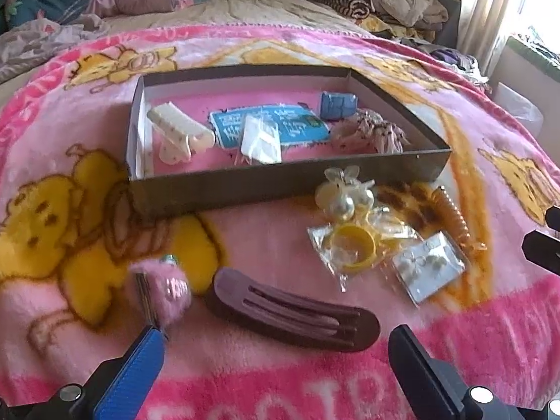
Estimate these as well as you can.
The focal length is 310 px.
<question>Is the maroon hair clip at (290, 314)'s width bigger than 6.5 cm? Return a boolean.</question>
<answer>False</answer>
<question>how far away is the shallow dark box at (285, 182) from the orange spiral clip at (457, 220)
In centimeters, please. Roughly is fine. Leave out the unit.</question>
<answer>16</answer>
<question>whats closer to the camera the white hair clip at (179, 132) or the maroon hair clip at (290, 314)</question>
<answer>maroon hair clip</answer>
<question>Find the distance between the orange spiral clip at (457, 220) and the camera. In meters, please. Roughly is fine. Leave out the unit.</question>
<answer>0.25</answer>
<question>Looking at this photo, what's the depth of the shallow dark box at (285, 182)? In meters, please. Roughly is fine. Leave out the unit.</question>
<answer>0.23</answer>
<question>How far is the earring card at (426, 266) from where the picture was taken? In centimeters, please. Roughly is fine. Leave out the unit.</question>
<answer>22</answer>
